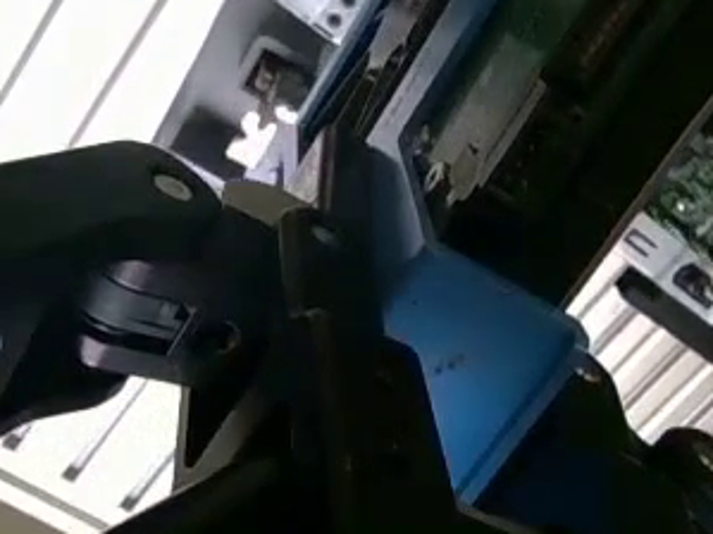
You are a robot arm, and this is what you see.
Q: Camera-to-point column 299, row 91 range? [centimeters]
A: 39.3
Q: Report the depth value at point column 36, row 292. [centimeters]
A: 9.4
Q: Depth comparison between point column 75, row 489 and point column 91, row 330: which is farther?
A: point column 75, row 489
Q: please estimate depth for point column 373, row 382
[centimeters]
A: 9.2
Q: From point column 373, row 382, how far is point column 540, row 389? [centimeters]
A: 3.6
